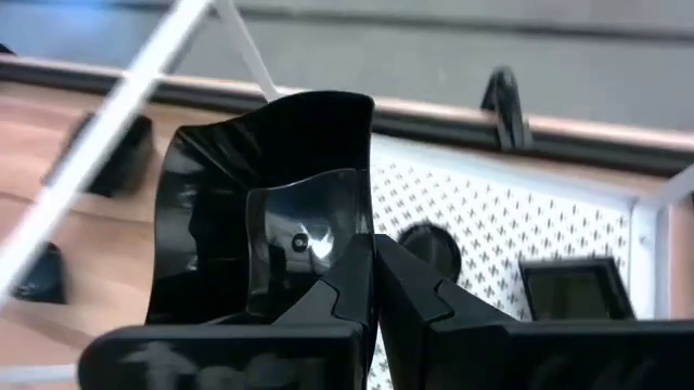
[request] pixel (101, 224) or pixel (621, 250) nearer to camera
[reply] Pixel (621, 250).
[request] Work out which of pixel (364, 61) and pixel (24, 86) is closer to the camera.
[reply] Pixel (24, 86).
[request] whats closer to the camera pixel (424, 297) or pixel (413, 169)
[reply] Pixel (424, 297).
